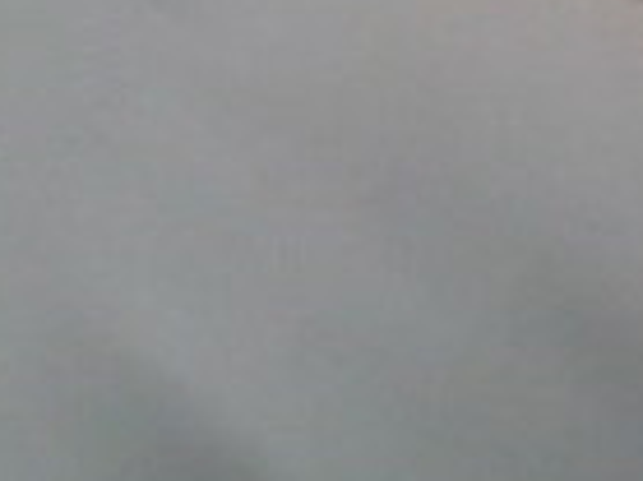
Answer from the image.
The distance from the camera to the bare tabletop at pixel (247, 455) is 173 millimetres.
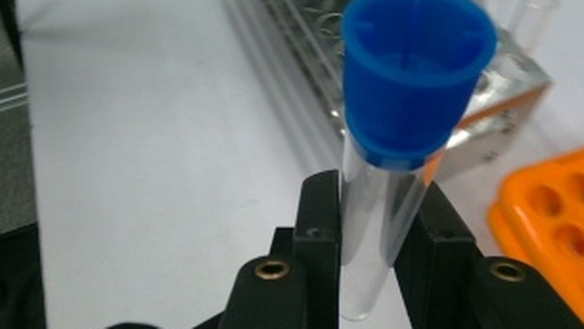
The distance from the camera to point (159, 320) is 241 millimetres.
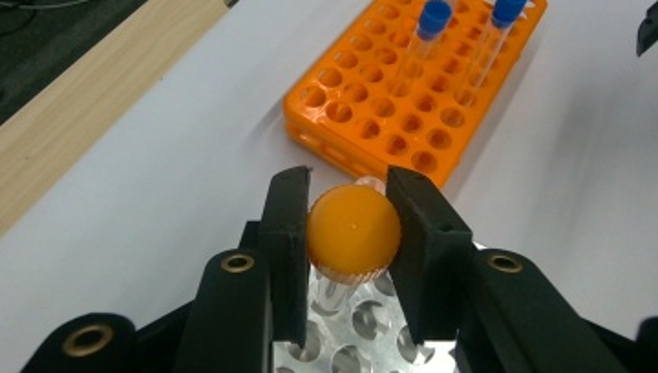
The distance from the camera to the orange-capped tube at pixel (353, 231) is 87 millimetres.
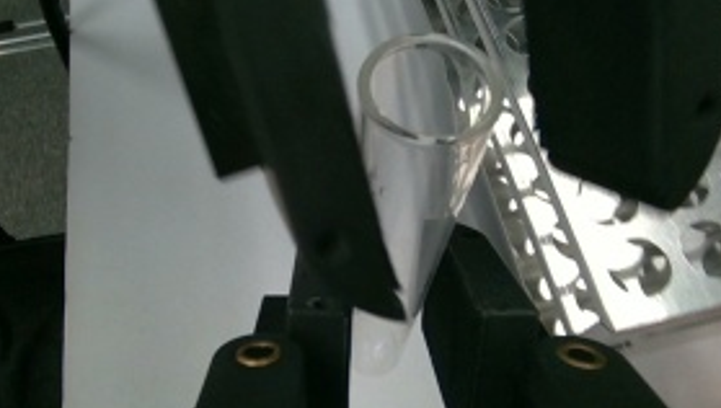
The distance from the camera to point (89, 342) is 241 millimetres.
